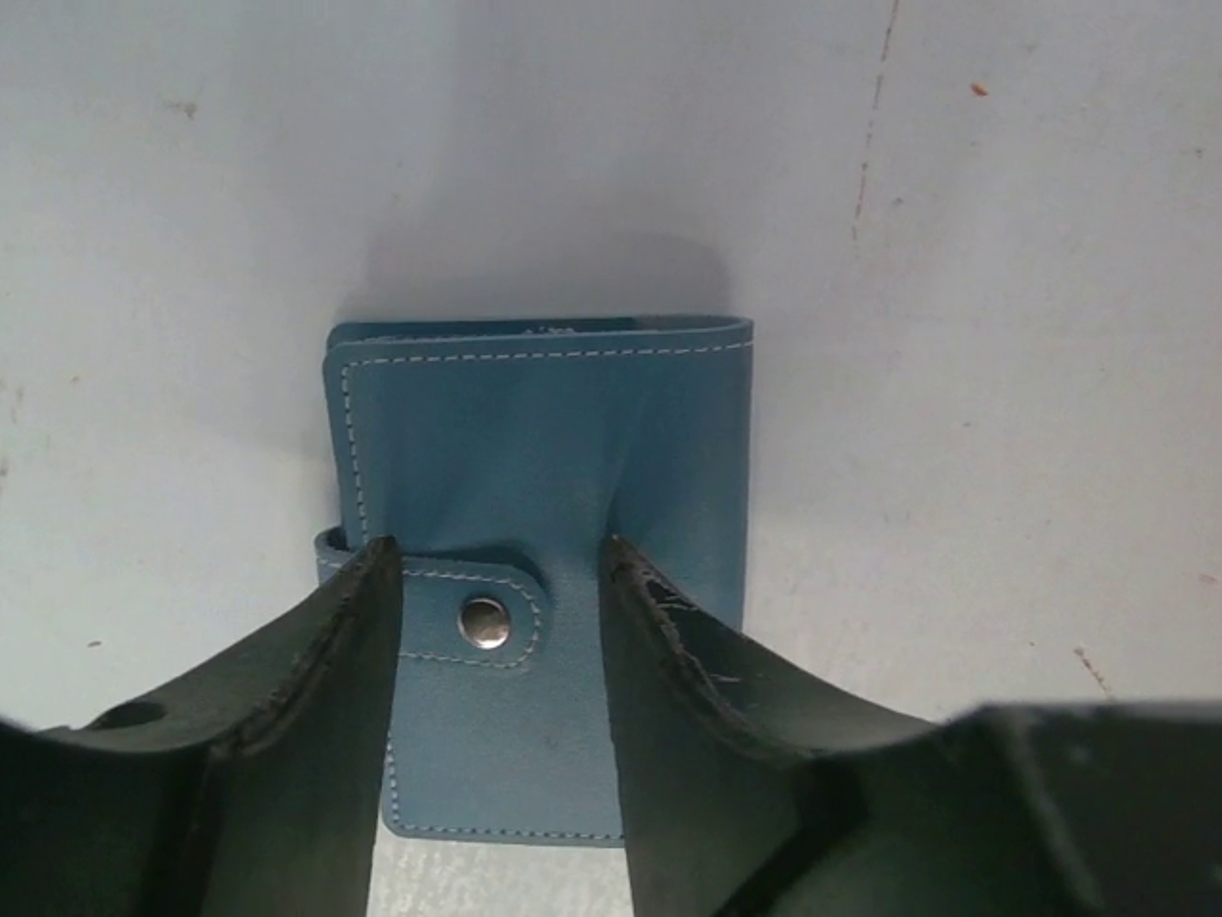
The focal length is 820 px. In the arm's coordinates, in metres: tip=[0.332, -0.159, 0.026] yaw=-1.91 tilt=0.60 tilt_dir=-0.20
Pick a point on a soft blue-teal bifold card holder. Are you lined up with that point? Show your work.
Soft blue-teal bifold card holder: pixel (539, 438)
Going straight down, the gripper lands at: (498, 558)
Gap right in the picture ≈ 0.008 m
Gap up in the picture ≈ 0.023 m
Picture right, in the arm's axes = (cos(yaw), sin(yaw)) = (cos(-1.91), sin(-1.91)) = (-0.333, -0.943)
Picture up, in the arm's axes = (-sin(yaw), cos(yaw)) = (0.943, -0.333)
Move = gap right × picture right + gap up × picture up = 0.008 × (-0.333, -0.943) + 0.023 × (0.943, -0.333) = (0.019, -0.015) m
New position = tip + move = (0.332, -0.159) + (0.019, -0.015) = (0.351, -0.174) m
Length of the move = √(0.019² + (-0.015)²) = 0.024 m
Lined up (within 0.02 m)? 0.024 ≥ 0.02, so no
